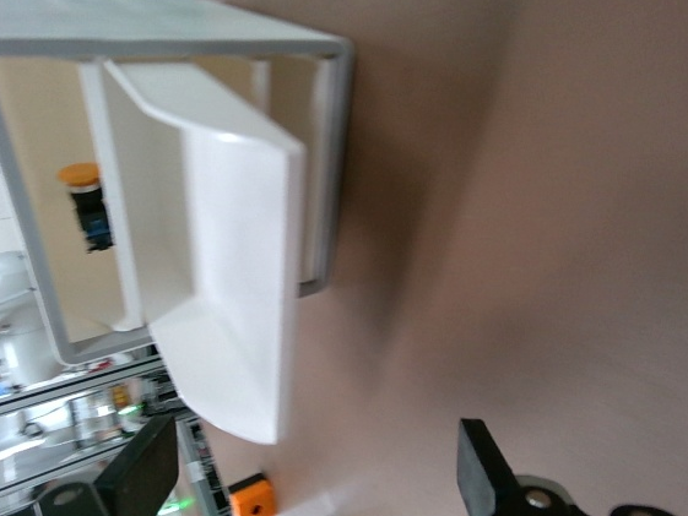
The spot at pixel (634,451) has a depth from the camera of 28 centimetres.
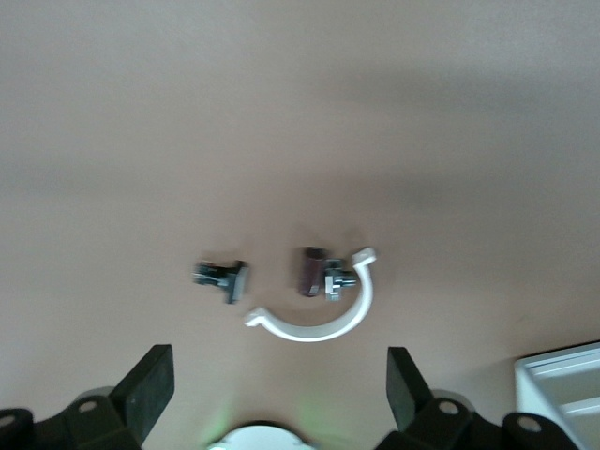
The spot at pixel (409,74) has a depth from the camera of 38 centimetres.
